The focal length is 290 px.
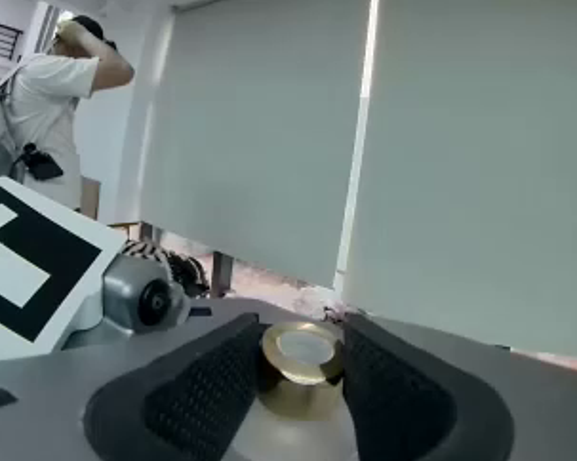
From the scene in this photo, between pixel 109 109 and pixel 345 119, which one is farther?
pixel 109 109

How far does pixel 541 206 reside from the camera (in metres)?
1.030

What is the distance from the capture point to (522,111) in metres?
1.009

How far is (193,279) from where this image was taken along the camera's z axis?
1714 millimetres

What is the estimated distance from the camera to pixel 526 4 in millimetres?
881

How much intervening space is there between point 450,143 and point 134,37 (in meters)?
2.712

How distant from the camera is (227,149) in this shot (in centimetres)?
186.9

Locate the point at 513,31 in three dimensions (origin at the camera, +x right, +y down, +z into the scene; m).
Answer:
(1.098, -0.911, 0.950)

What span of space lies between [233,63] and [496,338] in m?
2.268

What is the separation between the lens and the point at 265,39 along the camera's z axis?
5.381 feet

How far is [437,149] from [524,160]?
412 mm

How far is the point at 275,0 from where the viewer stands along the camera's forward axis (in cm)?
157.2

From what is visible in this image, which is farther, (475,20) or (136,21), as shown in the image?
(136,21)

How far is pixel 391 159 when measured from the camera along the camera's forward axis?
4.434ft

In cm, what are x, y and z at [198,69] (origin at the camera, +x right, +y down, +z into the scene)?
(-71.6, -122.9, 196.4)

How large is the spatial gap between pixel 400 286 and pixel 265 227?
2.768 feet

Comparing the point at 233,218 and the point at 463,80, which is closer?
the point at 463,80

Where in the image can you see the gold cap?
[301, 355]
